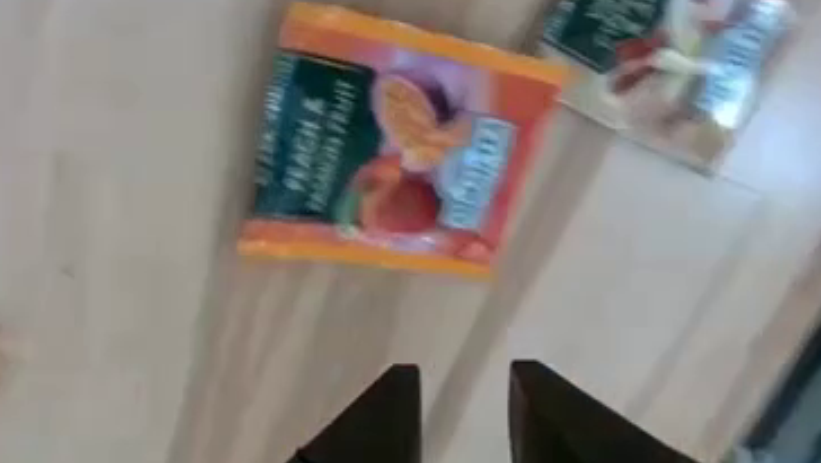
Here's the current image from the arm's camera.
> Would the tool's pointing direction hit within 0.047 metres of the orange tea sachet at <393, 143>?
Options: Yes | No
Yes
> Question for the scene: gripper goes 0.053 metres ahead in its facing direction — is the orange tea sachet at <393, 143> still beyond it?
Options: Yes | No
Yes
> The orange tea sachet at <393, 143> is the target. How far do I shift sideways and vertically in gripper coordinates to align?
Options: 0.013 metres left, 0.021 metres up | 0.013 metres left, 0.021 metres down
0.013 metres left, 0.021 metres up
